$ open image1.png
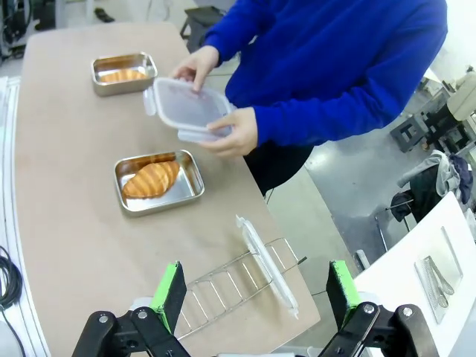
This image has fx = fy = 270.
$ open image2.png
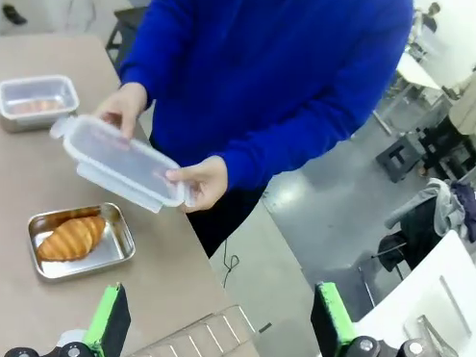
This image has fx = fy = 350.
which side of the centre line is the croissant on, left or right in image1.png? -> left
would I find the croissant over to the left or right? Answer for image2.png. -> left
